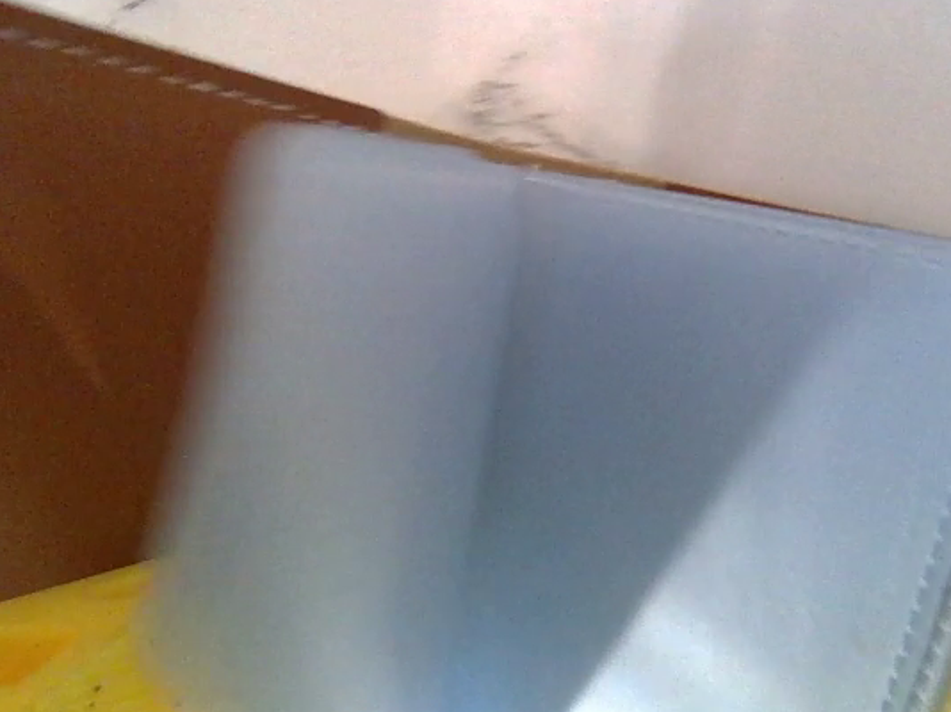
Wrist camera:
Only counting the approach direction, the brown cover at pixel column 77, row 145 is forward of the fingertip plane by 10 mm.
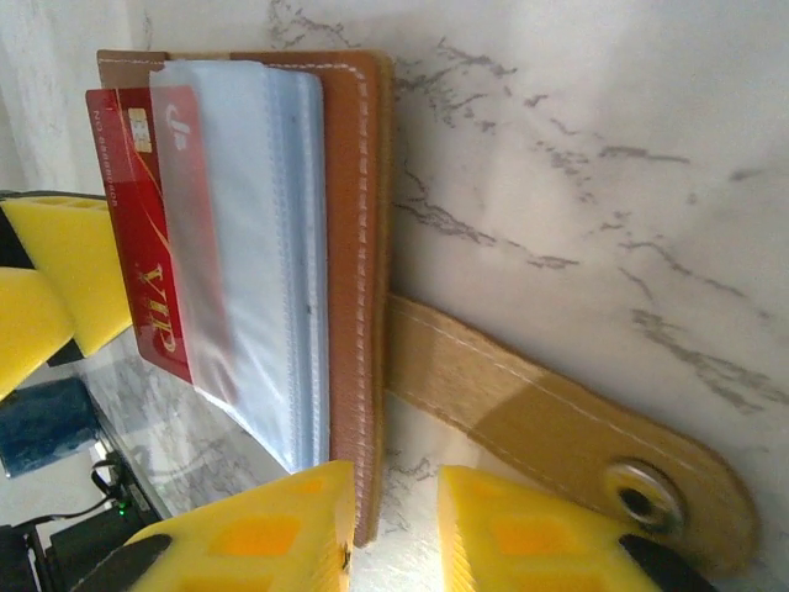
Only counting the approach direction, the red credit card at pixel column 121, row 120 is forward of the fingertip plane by 66 mm.
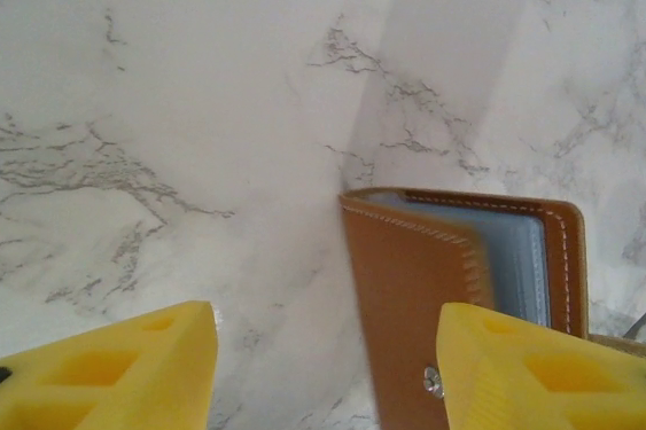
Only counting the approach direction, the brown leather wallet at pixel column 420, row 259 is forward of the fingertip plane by 35 mm.
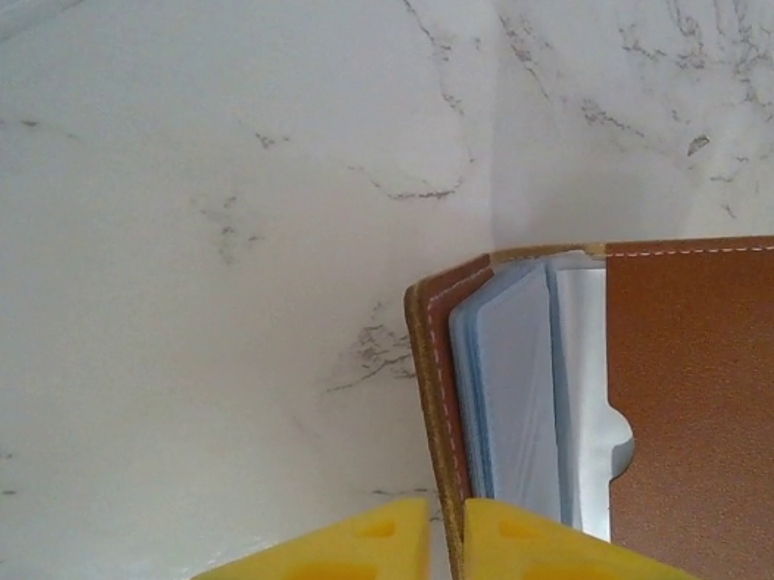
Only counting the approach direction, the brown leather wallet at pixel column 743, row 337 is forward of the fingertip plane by 46 mm.
